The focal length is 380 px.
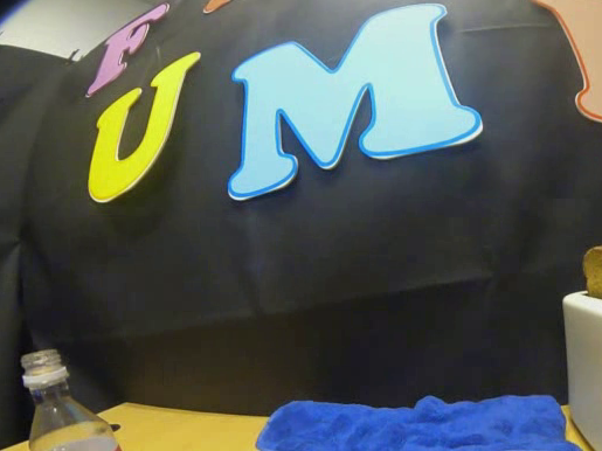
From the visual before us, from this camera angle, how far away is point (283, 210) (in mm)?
506

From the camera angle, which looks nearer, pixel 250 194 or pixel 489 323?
pixel 489 323

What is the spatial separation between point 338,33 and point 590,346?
0.60 meters

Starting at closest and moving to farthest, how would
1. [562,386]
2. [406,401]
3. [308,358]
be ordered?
[562,386] → [406,401] → [308,358]

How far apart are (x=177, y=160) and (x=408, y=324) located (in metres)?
0.48

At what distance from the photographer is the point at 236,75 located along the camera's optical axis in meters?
0.61

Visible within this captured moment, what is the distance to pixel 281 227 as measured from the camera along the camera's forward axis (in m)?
0.50

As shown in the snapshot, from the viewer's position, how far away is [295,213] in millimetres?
497

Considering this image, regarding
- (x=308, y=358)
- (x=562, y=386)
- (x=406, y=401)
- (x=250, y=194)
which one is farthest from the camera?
(x=250, y=194)

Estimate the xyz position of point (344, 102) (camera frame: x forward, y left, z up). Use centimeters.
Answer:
(49.7, -4.6, 19.5)

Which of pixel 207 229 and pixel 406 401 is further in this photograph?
pixel 207 229

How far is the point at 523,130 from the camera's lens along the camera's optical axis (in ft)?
1.28

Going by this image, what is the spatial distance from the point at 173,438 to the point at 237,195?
407 millimetres

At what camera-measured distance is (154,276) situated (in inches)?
23.57

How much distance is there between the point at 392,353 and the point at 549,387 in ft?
0.68

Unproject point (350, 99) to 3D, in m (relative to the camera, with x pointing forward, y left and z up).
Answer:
(0.494, -0.054, 0.199)

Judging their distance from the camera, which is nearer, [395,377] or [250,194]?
[395,377]

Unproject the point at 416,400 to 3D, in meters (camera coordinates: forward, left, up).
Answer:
(0.400, -0.135, -0.245)

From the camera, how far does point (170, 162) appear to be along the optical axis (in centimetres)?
62.4

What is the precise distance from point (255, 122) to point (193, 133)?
0.417 ft

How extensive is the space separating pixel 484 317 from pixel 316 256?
0.23 meters

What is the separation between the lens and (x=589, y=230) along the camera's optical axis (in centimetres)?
34.1

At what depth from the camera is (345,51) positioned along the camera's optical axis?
0.52 meters
